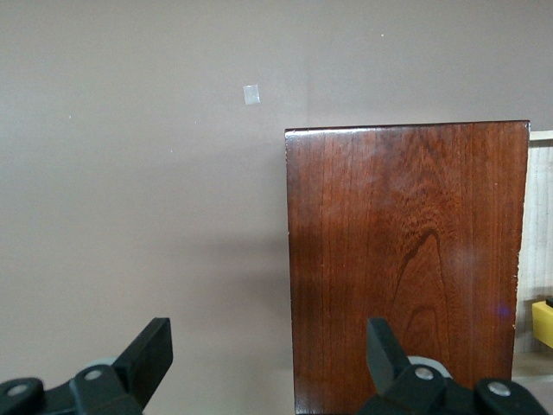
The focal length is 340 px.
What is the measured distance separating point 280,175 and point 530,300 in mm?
422

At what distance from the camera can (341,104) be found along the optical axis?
549 mm

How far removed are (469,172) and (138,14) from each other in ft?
1.795

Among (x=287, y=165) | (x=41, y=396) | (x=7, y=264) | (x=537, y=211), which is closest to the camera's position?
(x=41, y=396)

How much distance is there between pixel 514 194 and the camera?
1.167 feet

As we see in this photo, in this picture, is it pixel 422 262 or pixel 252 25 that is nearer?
pixel 422 262

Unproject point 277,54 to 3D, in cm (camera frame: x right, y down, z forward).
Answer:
(-0.2, -25.4, 54.1)

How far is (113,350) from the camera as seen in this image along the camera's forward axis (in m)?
0.637

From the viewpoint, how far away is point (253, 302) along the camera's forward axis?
60.9 cm

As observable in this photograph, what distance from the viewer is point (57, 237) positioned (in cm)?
60.7

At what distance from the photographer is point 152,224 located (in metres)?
0.595

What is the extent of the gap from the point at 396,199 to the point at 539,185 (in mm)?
246

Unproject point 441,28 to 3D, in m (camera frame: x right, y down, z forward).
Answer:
(0.256, -0.288, 0.525)

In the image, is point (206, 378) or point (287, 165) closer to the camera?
point (287, 165)

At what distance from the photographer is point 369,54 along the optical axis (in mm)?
535

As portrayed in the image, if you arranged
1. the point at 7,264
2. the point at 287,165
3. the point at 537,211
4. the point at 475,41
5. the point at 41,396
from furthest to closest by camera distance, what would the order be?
the point at 7,264 > the point at 475,41 > the point at 537,211 > the point at 287,165 > the point at 41,396

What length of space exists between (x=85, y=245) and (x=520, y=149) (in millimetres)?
671

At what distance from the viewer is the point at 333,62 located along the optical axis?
0.540 metres

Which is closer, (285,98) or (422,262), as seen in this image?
(422,262)

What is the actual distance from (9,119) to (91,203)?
19.7 cm

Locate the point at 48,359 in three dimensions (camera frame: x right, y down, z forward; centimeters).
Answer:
(-44.8, 28.8, 64.6)

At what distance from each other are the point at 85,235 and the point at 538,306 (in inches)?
29.16

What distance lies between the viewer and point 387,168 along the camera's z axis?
1.177 ft
